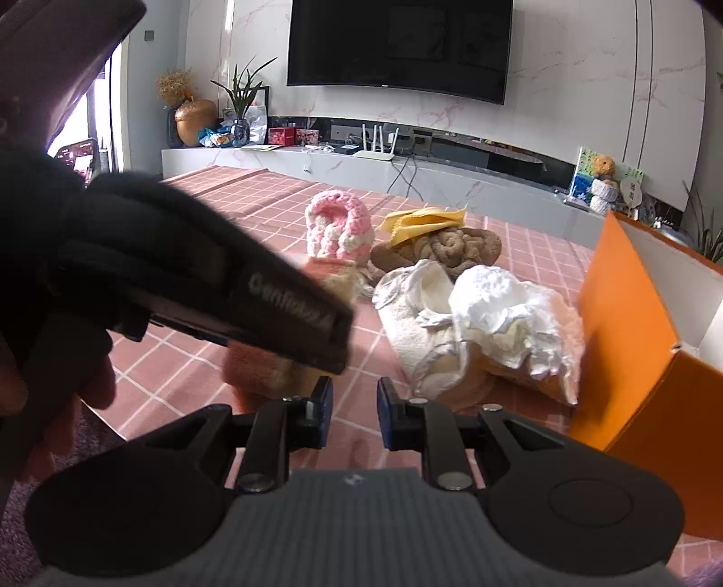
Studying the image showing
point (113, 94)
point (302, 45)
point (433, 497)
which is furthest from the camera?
point (113, 94)

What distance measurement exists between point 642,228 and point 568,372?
11.10 inches

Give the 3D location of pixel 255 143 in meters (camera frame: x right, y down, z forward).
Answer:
(-0.655, -1.034, 1.951)

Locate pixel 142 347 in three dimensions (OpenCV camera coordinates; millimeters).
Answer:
(-178, 36, 239)

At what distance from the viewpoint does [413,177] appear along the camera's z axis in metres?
1.537

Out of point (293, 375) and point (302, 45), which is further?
point (302, 45)

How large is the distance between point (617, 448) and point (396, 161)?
1.640m

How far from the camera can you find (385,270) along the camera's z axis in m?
0.327

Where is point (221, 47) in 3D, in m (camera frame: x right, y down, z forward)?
(-0.976, -1.841, 1.762)

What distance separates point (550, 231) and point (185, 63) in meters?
2.798

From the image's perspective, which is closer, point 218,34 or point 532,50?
point 532,50

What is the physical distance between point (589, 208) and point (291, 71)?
1781 mm

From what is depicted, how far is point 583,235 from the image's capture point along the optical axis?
1315 mm

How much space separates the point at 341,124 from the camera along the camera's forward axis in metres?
1.783

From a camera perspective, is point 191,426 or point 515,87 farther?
point 515,87

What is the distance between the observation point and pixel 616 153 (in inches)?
48.39

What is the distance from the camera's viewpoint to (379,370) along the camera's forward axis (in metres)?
0.244

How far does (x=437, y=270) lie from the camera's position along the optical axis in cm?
26.5

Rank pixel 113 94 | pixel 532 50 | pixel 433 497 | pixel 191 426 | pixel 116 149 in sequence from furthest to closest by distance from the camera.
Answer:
pixel 116 149 → pixel 113 94 → pixel 532 50 → pixel 191 426 → pixel 433 497

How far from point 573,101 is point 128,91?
2.913 meters

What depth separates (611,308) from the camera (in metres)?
0.202

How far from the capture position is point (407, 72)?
4.616 ft

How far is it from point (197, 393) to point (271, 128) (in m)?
2.127
